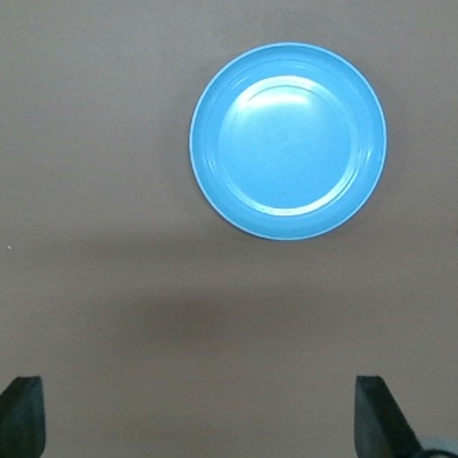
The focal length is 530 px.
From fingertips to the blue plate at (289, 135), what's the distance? roughly 0.403 m
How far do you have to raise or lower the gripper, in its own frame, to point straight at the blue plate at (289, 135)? up by 0.083 m
